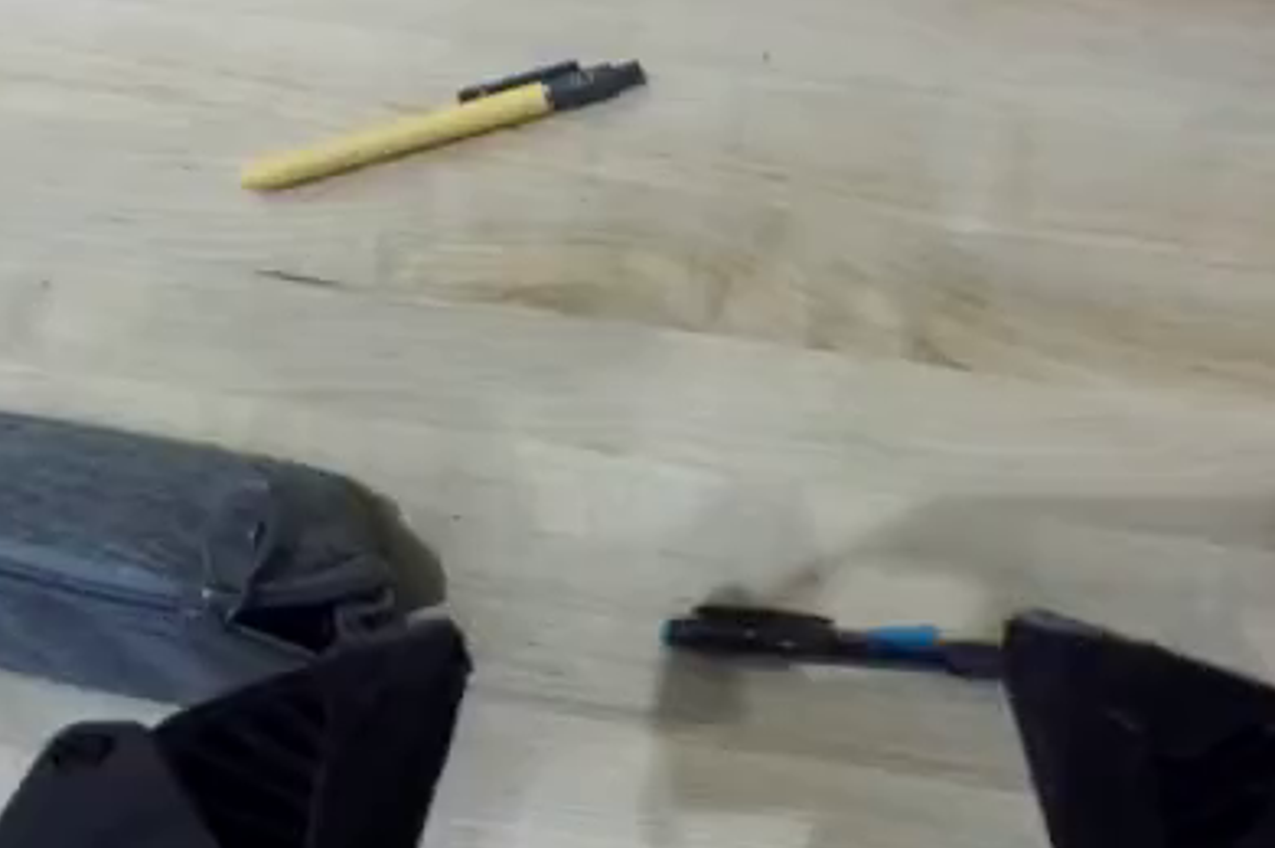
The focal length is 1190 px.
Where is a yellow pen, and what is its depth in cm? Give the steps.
Location: (510, 102)
Endpoints: (243, 175), (639, 65)
Span in the image = sqrt((639 - 243)**2 + (175 - 65)**2) = 411 px
Real span ~ 14.4 cm
Distance from the camera = focal length * real span / span in the image = 1190 * 14.4 / 411 = 41.7 cm
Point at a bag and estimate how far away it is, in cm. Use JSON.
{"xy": [76, 552], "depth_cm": 33.0}
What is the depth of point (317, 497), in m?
0.385
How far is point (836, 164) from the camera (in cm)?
40.3
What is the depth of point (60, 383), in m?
0.427
